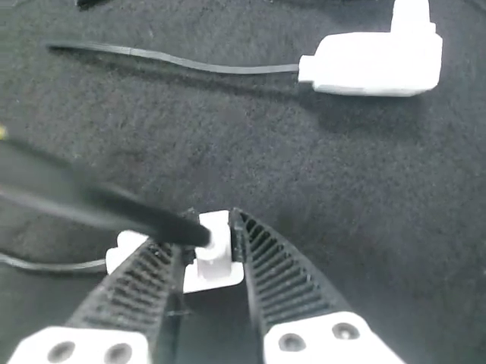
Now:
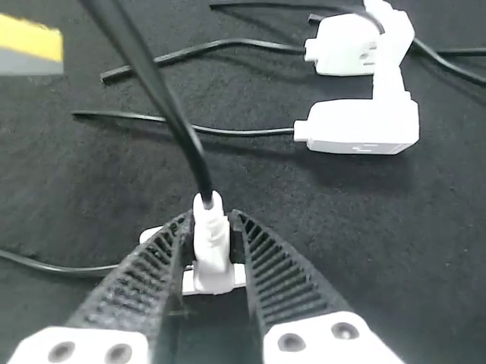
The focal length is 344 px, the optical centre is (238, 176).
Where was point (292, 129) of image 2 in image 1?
[297, 66]
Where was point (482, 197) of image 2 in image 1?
out of view
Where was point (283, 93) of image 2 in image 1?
[288, 18]
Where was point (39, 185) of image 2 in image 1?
[22, 130]
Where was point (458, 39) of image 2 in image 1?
out of view
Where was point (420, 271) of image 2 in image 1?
[420, 221]
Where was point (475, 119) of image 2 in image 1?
out of view
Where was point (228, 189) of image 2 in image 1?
[226, 134]
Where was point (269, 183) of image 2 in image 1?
[269, 128]
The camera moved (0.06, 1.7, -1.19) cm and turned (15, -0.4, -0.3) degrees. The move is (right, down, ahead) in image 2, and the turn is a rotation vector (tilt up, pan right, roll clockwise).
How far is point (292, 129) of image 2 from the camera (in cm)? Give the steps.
In image 1: (297, 66)
Lens distortion: small
Without the rotation = (297, 66) rotated by (-15, 0.4, 0.3) degrees = (297, 160)
Parallax in y = 160 - 129 = 31 px
Pixels from centre = 160 - 176 = -16 px
Depth = (focal length * move down - pixels from centre * move ahead) / parallax = (344 * 1.7 - (-16) * (-1.19)) / 31 = (584.8 - 19.04) / 31 = 565.76 / 31 = 18.3 cm
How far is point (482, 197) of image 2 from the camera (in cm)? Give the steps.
In image 1: out of view, so can't triangulate
Depth: about 17.0 cm
